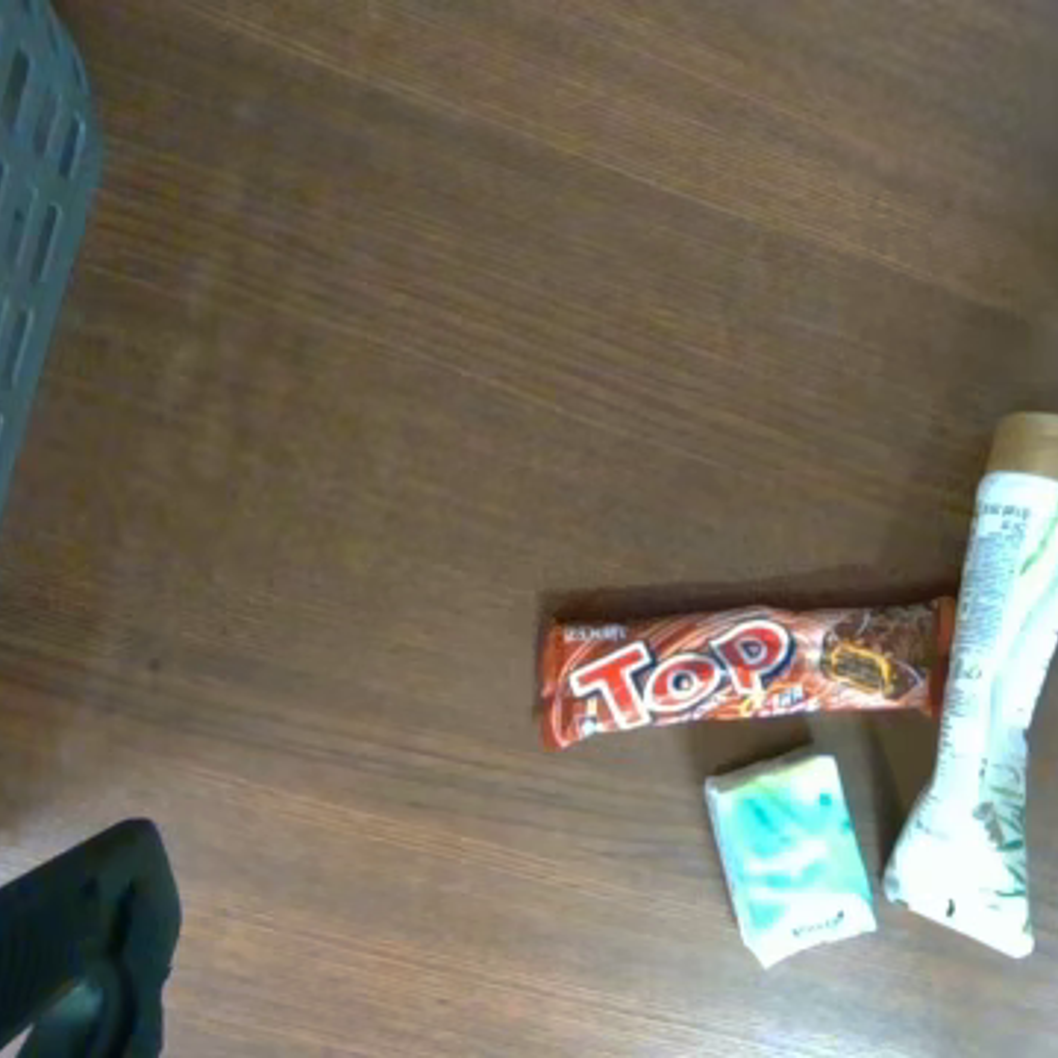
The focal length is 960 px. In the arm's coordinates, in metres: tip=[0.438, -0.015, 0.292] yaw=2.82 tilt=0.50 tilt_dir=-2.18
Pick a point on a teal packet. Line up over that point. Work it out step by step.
Teal packet: pixel (777, 803)
Going straight down, the gripper lands at: (538, 630)
Gap right in the image ≈ 0.097 m
Gap up in the image ≈ -0.069 m
Image right, in the arm's axes = (cos(yaw), sin(yaw)) = (cos(2.82), sin(2.82)) = (-0.949, 0.316)
Image up, in the arm's axes = (-sin(yaw), cos(yaw)) = (-0.316, -0.949)
Move = gap right × image right + gap up × image up = 0.097 × (-0.949, 0.316) + (-0.069) × (-0.316, -0.949) = (-0.070, 0.096) m
New position = tip + move = (0.438, -0.015) + (-0.070, 0.096) = (0.368, 0.081) m
Distance to move = √((-0.070)² + 0.096²) = 0.119 m
Lined up before moving (within 0.02 m)? 0.119 ≥ 0.02, so no
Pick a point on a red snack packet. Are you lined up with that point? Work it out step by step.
Red snack packet: pixel (750, 662)
Going straight down, the gripper lands at: (538, 630)
Gap right in the image ≈ 0.086 m
Gap up in the image ≈ -0.012 m
Image right, in the arm's axes = (cos(yaw), sin(yaw)) = (cos(2.82), sin(2.82)) = (-0.949, 0.316)
Image up, in the arm's axes = (-sin(yaw), cos(yaw)) = (-0.316, -0.949)
Move = gap right × image right + gap up × image up = 0.086 × (-0.949, 0.316) + (-0.012) × (-0.316, -0.949) = (-0.078, 0.039) m
New position = tip + move = (0.438, -0.015) + (-0.078, 0.039) = (0.360, 0.024) m
Distance to move = √((-0.078)² + 0.039²) = 0.087 m
Lined up (within 0.02 m)? 0.087 ≥ 0.02, so no
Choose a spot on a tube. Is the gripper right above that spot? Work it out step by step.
Tube: pixel (959, 856)
Going straight down, the gripper lands at: (538, 630)
Gap right in the image ≈ 0.166 m
Gap up in the image ≈ -0.087 m
Image right, in the arm's axes = (cos(yaw), sin(yaw)) = (cos(2.82), sin(2.82)) = (-0.949, 0.316)
Image up, in the arm's axes = (-sin(yaw), cos(yaw)) = (-0.316, -0.949)
Move = gap right × image right + gap up × image up = 0.166 × (-0.949, 0.316) + (-0.087) × (-0.316, -0.949) = (-0.130, 0.135) m
New position = tip + move = (0.438, -0.015) + (-0.130, 0.135) = (0.308, 0.120) m
Distance to move = √((-0.130)² + 0.135²) = 0.187 m
Lined up (within 0.02 m)? 0.187 ≥ 0.02, so no
